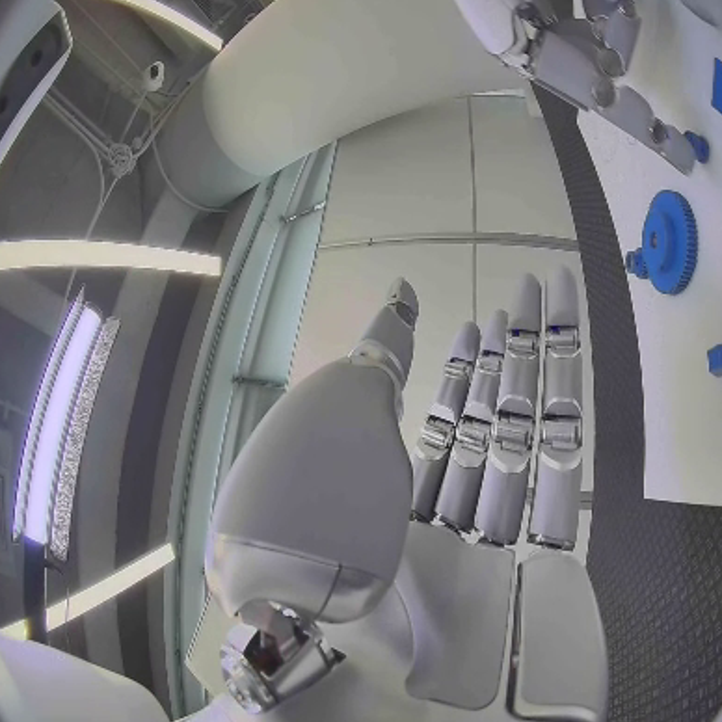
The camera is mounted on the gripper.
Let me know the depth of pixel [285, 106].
Approximately 1.147 m
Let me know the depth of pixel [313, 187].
Approximately 2.034 m
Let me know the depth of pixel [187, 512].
Approximately 1.518 m
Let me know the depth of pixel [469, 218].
Approximately 1.053 m
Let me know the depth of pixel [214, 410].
Approximately 1.760 m
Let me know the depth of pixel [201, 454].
Approximately 1.649 m
